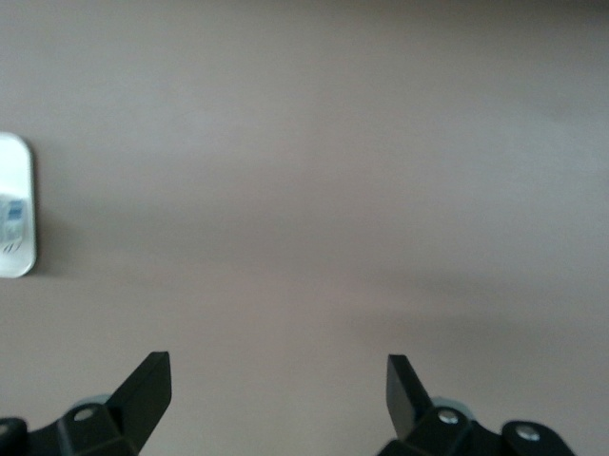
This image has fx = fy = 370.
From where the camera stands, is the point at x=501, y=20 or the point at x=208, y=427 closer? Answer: the point at x=501, y=20
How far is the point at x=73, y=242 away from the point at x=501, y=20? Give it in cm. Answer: 72.2 cm
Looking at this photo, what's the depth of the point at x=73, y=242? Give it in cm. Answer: 57.8 cm
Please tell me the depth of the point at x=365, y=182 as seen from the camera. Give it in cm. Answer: 55.2 cm
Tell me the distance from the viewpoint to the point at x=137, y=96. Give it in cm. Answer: 54.5 cm
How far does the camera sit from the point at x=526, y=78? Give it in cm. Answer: 52.6 cm
